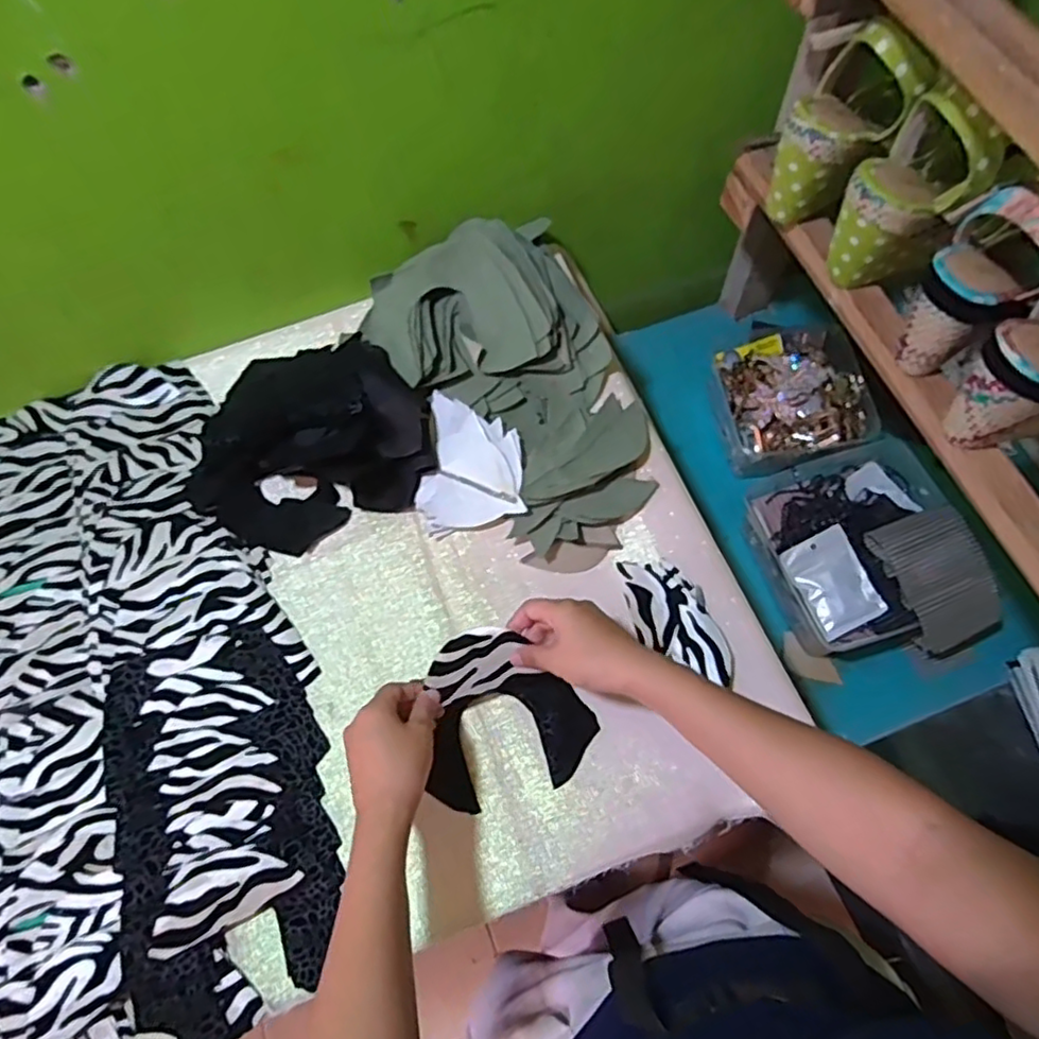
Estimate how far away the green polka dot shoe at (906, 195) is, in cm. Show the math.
Edge pixels: (983, 110), (833, 283)
Actual size parallel to the image plane ≈ 17.2 cm
Size in the image = √((983 - 833)² + (283 - 110)²) = 229 px
Focal length ≈ 680 px
Distance = focal length × actual size / size in the image = 680 × 17.2 / 229 = 51.1 cm
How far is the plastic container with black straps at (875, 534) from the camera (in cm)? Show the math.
Edge pixels: (843, 452), (942, 658)
Actual size parallel to the image plane ≈ 23.4 cm
Size in the image = √((942 - 843)² + (658 - 452)²) = 229 px
Distance = focal length × actual size / size in the image = 680 × 23.4 / 229 = 69.5 cm
